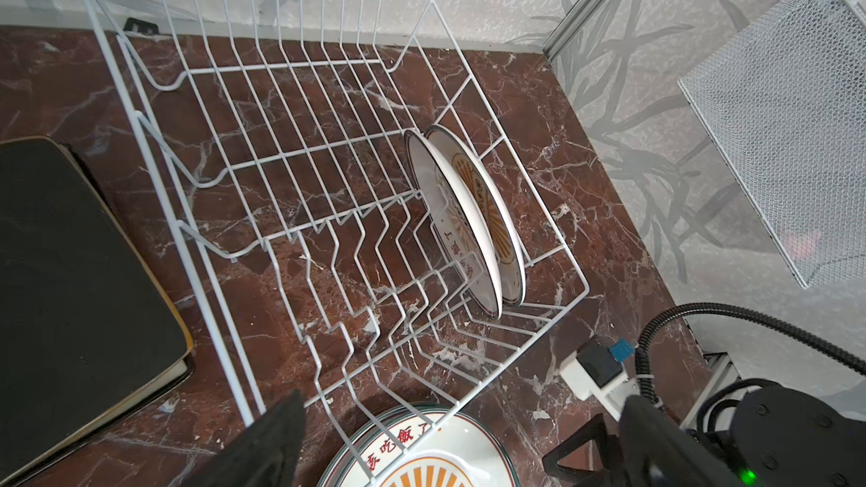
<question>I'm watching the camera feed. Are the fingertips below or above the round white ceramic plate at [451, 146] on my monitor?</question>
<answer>Below</answer>
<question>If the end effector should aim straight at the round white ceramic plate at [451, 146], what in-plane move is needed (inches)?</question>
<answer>Left by 0.2 in; up by 0.8 in</answer>
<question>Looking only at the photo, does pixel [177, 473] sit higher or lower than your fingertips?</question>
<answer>Lower</answer>
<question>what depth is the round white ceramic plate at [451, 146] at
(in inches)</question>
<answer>~10.9 in</answer>
